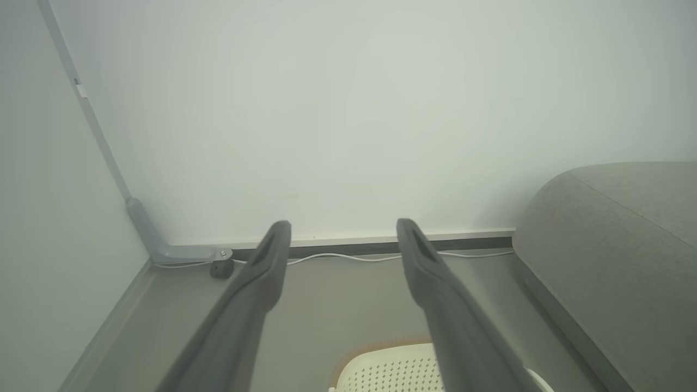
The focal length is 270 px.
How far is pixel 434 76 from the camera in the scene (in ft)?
1.820

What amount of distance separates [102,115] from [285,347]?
628mm

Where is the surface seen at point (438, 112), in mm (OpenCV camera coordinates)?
(198, -211, 599)

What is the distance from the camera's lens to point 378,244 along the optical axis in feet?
2.615

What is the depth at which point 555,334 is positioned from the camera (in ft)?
1.927

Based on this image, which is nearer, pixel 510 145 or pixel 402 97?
pixel 402 97

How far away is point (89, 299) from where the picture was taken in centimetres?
49.7

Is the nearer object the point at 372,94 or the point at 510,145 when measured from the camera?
the point at 372,94

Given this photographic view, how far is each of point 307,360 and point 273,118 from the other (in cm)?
52.0

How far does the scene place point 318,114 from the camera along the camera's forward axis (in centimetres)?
58.0

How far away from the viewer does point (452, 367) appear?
0.062 metres

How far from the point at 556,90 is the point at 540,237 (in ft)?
1.100

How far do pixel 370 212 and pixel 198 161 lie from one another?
0.448 meters

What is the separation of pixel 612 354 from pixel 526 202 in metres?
0.444

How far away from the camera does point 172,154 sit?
0.602 meters

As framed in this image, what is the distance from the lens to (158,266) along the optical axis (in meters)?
0.734

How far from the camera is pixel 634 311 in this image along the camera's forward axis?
383mm

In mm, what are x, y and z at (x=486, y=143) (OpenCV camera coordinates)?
(336, -155, 651)

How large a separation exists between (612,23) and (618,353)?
0.639 meters

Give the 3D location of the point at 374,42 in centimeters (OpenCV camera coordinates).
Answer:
(4.8, -31.9, 51.1)

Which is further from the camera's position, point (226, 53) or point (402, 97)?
point (402, 97)

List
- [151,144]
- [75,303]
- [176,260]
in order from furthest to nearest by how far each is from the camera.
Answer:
[176,260], [151,144], [75,303]

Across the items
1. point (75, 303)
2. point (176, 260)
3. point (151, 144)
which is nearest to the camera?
point (75, 303)
